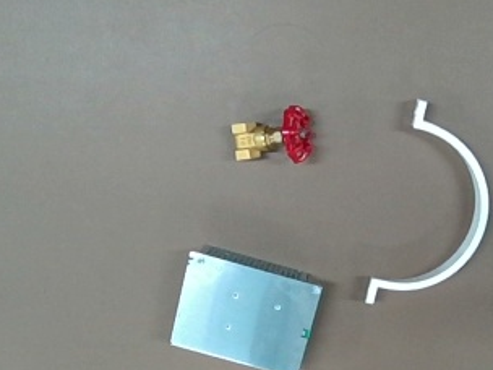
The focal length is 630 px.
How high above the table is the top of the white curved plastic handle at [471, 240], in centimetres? 2.6 cm
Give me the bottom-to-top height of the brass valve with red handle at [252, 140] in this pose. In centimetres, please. 4.6 cm
